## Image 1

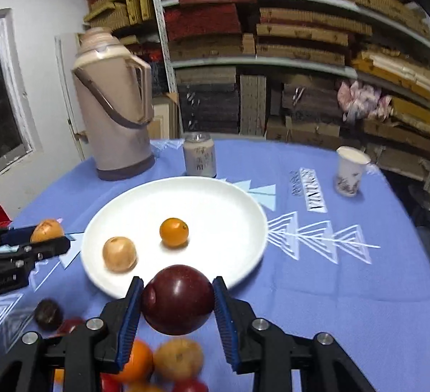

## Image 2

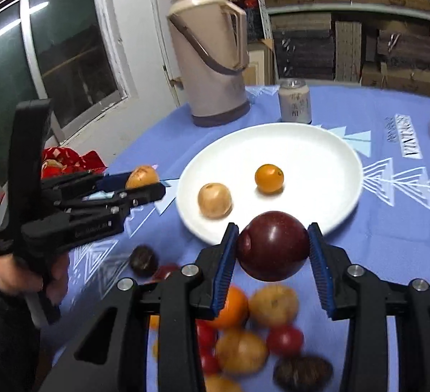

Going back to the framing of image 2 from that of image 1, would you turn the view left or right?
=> left
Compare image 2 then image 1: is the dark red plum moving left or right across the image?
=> left
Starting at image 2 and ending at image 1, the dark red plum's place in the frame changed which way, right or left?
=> left
